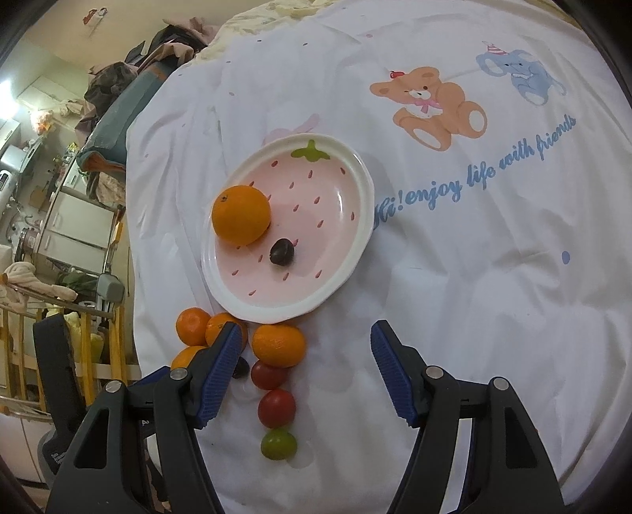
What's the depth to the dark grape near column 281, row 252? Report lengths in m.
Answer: 0.222 m
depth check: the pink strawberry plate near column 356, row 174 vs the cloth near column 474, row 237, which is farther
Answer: the pink strawberry plate
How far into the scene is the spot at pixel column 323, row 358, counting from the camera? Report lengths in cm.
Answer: 19.0 cm
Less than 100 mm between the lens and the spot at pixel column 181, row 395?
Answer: yep
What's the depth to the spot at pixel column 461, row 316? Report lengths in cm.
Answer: 14.4 cm
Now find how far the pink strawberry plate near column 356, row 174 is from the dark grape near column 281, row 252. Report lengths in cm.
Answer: 9.7 cm
